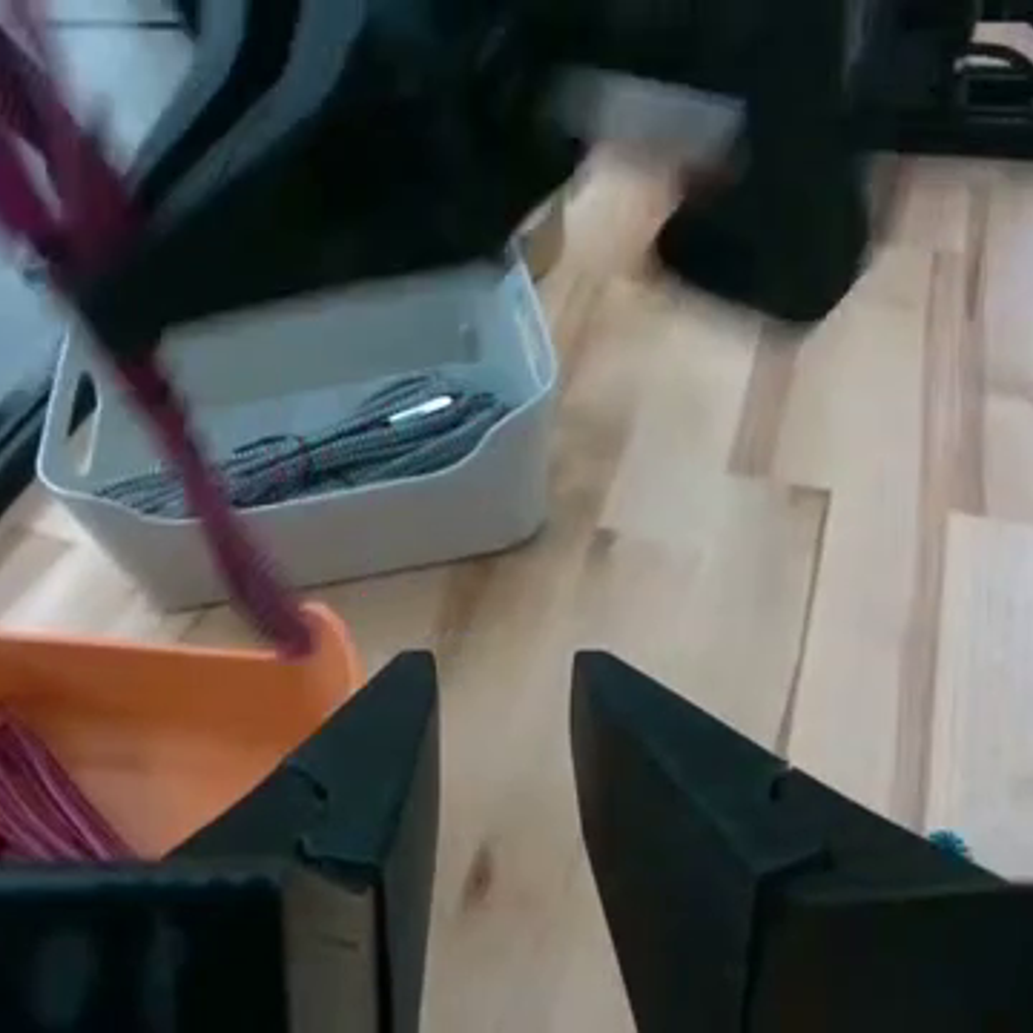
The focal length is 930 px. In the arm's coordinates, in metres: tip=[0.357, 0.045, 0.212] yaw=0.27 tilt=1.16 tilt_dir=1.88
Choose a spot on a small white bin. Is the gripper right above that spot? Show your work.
Small white bin: pixel (276, 368)
Going straight down, the gripper lands: below the picture
Offset right in the picture ≈ -0.098 m
Offset up in the picture ≈ 0.317 m
Picture right, in the arm's axes = (cos(yaw), sin(yaw)) = (cos(0.27), sin(0.27)) = (0.964, 0.267)
Picture up, in the arm's axes = (-sin(yaw), cos(yaw)) = (-0.267, 0.964)
Move = offset right × picture right + offset up × picture up = -0.098 × (0.964, 0.267) + 0.317 × (-0.267, 0.964) = (-0.179, 0.279) m
Goal = tip + move = (0.357, 0.045) + (-0.179, 0.279) = (0.178, 0.324) m
Distance to move = √((-0.179)² + 0.279²) = 0.331 m
Lined up (within 0.02 m)? 0.331 ≥ 0.02, so no
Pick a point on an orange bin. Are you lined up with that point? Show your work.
Orange bin: pixel (167, 721)
Going straight down, the gripper lands: below the picture
Offset right in the picture ≈ -0.124 m
Offset up in the picture ≈ 0.131 m
Picture right, in the arm's axes = (cos(yaw), sin(yaw)) = (cos(0.27), sin(0.27)) = (0.964, 0.267)
Picture up, in the arm's axes = (-sin(yaw), cos(yaw)) = (-0.267, 0.964)
Move = offset right × picture right + offset up × picture up = -0.124 × (0.964, 0.267) + 0.131 × (-0.267, 0.964) = (-0.155, 0.093) m
Goal = tip + move = (0.357, 0.045) + (-0.155, 0.093) = (0.202, 0.138) m
Distance to move = √((-0.155)² + 0.093²) = 0.181 m
Lined up (within 0.02 m)? 0.181 ≥ 0.02, so no
